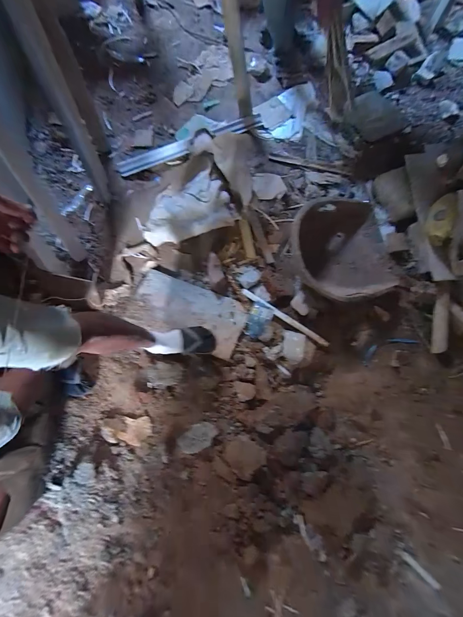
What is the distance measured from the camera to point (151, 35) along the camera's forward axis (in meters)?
1.266

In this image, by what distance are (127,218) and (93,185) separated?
209mm

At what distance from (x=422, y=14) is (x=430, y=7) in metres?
0.081

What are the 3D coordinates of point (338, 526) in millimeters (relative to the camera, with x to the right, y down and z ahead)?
(363, 739, 835)

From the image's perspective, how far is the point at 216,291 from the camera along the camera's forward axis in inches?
41.14

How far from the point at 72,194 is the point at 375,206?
131.6 cm

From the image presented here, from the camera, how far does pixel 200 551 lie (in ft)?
2.741

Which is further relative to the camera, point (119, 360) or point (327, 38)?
point (327, 38)

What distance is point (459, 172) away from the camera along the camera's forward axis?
87.6 centimetres

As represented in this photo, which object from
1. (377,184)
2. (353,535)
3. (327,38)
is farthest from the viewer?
(327,38)

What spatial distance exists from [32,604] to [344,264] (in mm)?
1609

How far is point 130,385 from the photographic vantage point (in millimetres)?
957

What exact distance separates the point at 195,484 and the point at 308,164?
1364 millimetres

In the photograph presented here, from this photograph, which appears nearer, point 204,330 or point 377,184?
point 204,330

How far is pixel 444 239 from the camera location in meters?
0.870

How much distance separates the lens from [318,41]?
117.1 centimetres

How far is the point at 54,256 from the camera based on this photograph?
41.66 inches

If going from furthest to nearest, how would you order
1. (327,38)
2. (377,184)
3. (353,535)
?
(327,38), (377,184), (353,535)

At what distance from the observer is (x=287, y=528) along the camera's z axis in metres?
0.854

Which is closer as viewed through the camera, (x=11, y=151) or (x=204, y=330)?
(x=204, y=330)

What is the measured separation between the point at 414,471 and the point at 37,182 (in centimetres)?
189.6

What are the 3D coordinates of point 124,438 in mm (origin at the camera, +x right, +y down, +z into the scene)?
(-395, 480, 910)

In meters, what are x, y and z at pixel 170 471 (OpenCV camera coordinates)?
(-0.221, 0.589, 0.889)
